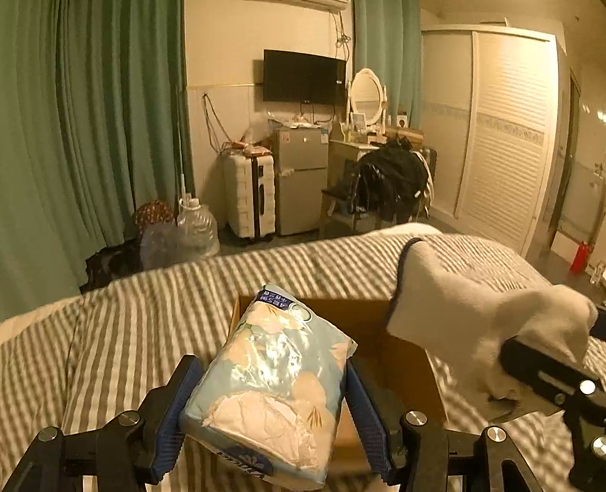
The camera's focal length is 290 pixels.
The depth of pixel x=43, y=189 is 105.7 cm.
Pixel x=397, y=87 appears at a camera distance of 250.4 cm.
Measured from the camera, pixel x=92, y=101 is 150.3 cm away.
The distance from the camera to pixel x=183, y=420 is 7.0 cm.
Measured from the camera, pixel x=305, y=187 sits behind pixel x=279, y=410 by 205.8 cm.
The distance separating pixel x=183, y=420 and pixel x=279, y=410 is roughly 3.0 cm.
By my estimate, pixel x=437, y=347 is 13.2 cm from the camera.
